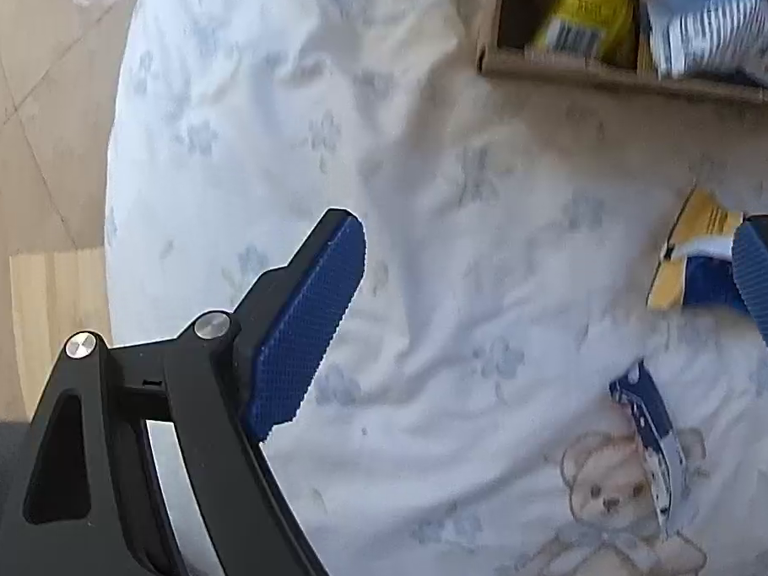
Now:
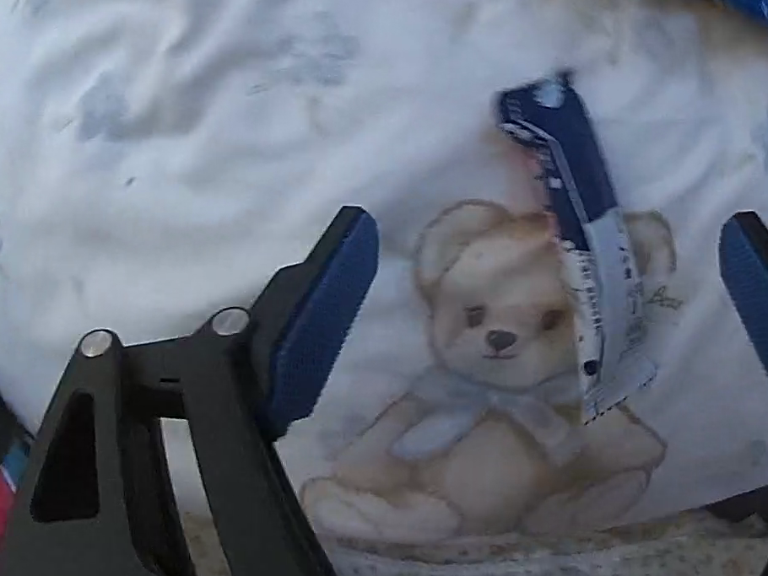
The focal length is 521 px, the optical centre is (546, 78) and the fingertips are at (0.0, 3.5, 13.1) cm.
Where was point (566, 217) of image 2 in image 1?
[648, 437]
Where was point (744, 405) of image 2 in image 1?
[754, 531]
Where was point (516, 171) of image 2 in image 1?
[618, 416]
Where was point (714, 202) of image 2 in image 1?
[726, 418]
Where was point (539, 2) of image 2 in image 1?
[624, 319]
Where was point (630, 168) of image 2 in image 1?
[678, 406]
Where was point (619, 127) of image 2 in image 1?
[672, 386]
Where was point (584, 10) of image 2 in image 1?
[650, 321]
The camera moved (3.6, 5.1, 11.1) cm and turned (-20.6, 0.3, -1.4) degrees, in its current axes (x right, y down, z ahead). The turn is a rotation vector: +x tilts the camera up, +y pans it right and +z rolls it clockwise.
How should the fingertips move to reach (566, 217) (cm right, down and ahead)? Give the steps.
In image 1: (648, 437)
Lens distortion: too large to triangulate
Depth by eye ≈ 12.1 cm
Right of the camera = (x − centre x) × depth / focal length = (566 − 546) × 12.1 / 521 = 0.5 cm
Down from the camera = (y − centre y) × depth / focal length = (217 − 78) × 12.1 / 521 = 3.2 cm
Offset = (right, down, depth) − fingertips = (0.5, 3.2, 12.1) − (0.0, 3.5, 13.1) = (0.5, -0.3, -1.0) cm
Would the fingertips close on that exact spot? yes
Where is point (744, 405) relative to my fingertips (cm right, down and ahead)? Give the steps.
In image 1: (754, 531)
Lens distortion: too large to triangulate
Depth by eye ≈ 13.8 cm
Right of the camera ≈ 6.5 cm
Down from the camera ≈ 10.8 cm
Offset = (right, down, depth) − fingertips = (6.5, 10.8, 13.8) − (0.0, 3.5, 13.1) = (6.5, 7.3, 0.7) cm
Would the fingertips close on that exact spot? no
